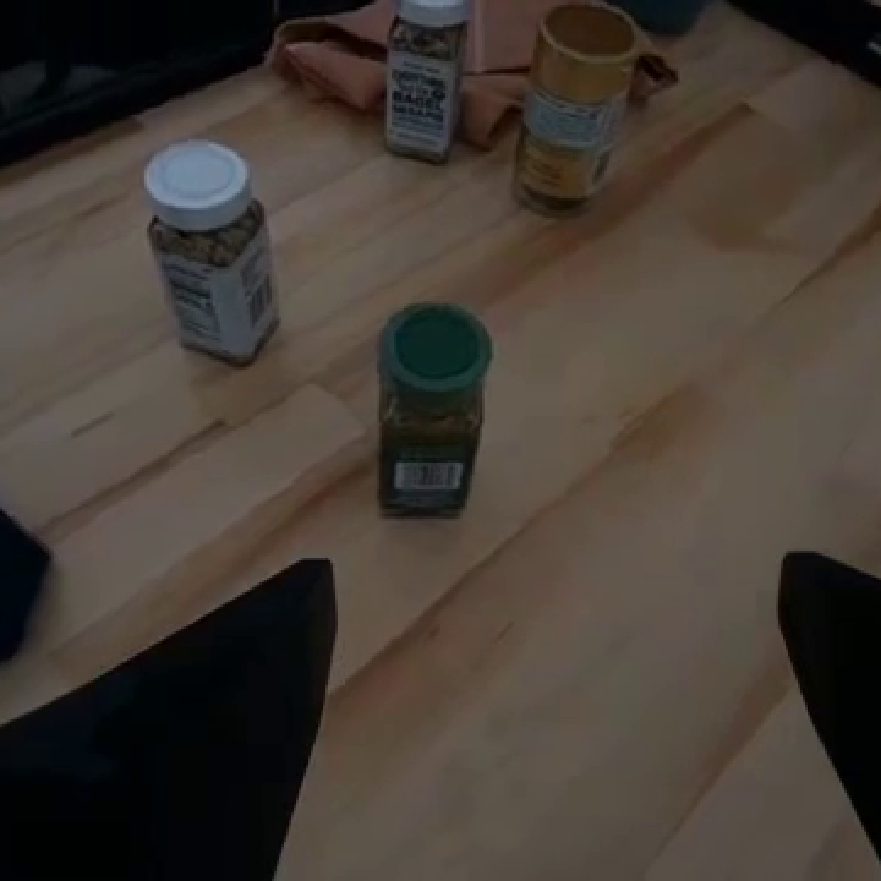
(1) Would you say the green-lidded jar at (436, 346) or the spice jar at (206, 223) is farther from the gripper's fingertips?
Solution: the spice jar
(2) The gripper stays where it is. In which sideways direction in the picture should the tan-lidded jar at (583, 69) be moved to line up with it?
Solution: left
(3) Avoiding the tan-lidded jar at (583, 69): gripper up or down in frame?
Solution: down
